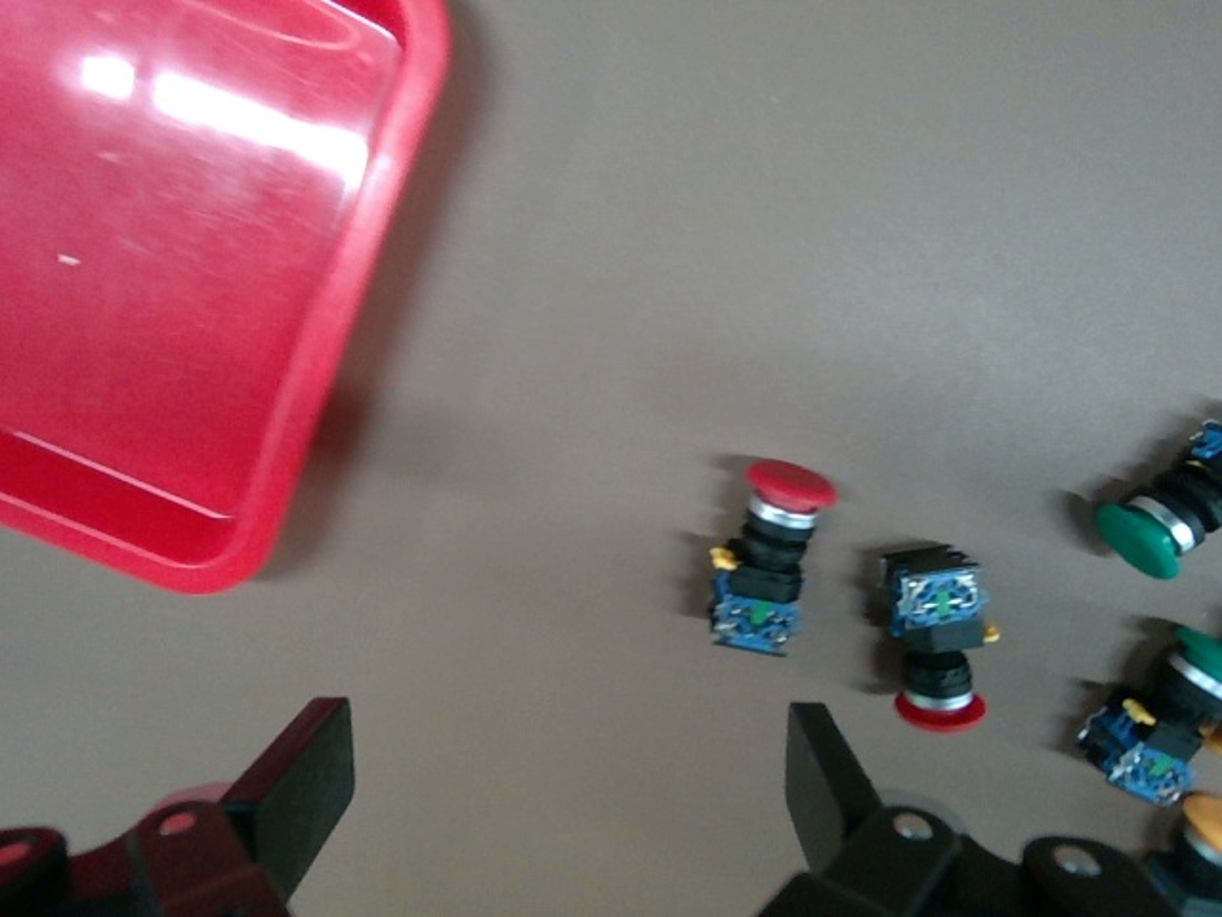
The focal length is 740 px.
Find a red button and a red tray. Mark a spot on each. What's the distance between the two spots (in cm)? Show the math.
Red button: pixel (787, 486), depth ≈ 30.2 cm
Red tray: pixel (205, 153), depth ≈ 28.8 cm
Gap in the image plane ≈ 26.6 cm
Depth gap = 30.2 - 28.8 = 1.4 cm
Distance = √(gap in the image plane² + depth gap²) = √(26.6² + 1.4²) = 26.6 cm
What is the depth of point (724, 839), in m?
0.38
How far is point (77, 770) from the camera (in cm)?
36.4
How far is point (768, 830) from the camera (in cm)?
37.5
